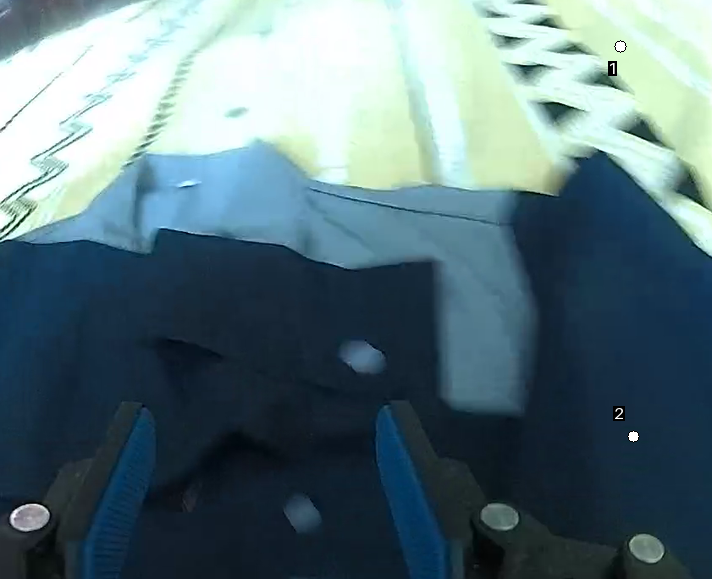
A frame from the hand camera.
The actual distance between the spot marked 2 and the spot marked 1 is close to 376 mm.
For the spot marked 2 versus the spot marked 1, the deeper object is the spot marked 1.
